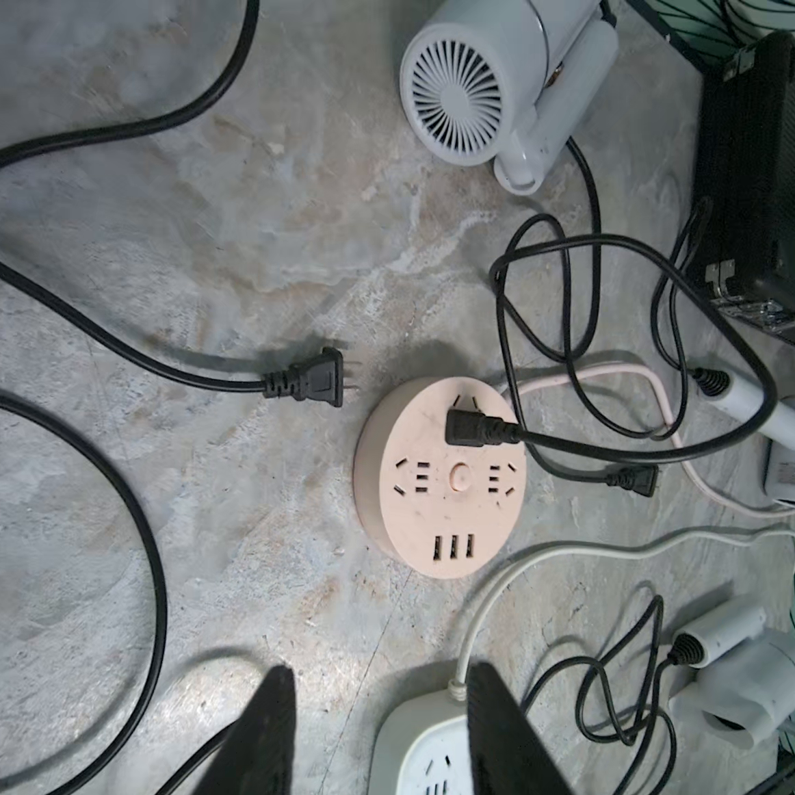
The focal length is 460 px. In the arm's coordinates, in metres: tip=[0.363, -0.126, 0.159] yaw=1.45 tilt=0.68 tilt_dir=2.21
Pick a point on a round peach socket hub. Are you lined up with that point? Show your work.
Round peach socket hub: at (437, 497)
Going straight down, the gripper lands at: (224, 524)
Gap right in the picture ≈ 0.107 m
Gap up in the picture ≈ 0.007 m
Picture right, in the arm's axes = (cos(yaw), sin(yaw)) = (cos(1.45), sin(1.45)) = (0.121, 0.993)
Picture up, in the arm's axes = (-sin(yaw), cos(yaw)) = (-0.993, 0.121)
Move = gap right × picture right + gap up × picture up = 0.107 × (0.121, 0.993) + 0.007 × (-0.993, 0.121) = (0.006, 0.107) m
New position = tip + move = (0.363, -0.126) + (0.006, 0.107) = (0.369, -0.019) m
Length of the move = √(0.006² + 0.107²) = 0.107 m
Lined up (within 0.02 m)? 0.107 ≥ 0.02, so no
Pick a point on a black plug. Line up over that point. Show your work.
Black plug: at (637, 477)
Going straight down, the gripper lands at: (224, 524)
Gap right in the picture ≈ 0.325 m
Gap up in the picture ≈ -0.001 m
Picture right, in the arm's axes = (cos(yaw), sin(yaw)) = (cos(1.45), sin(1.45)) = (0.121, 0.993)
Picture up, in the arm's axes = (-sin(yaw), cos(yaw)) = (-0.993, 0.121)
Move = gap right × picture right + gap up × picture up = 0.325 × (0.121, 0.993) + (-0.001) × (-0.993, 0.121) = (0.040, 0.323) m
New position = tip + move = (0.363, -0.126) + (0.040, 0.323) = (0.403, 0.197) m
Length of the move = √(0.040² + 0.323²) = 0.325 m
Lined up before moving (within 0.02 m)? 0.325 ≥ 0.02, so no
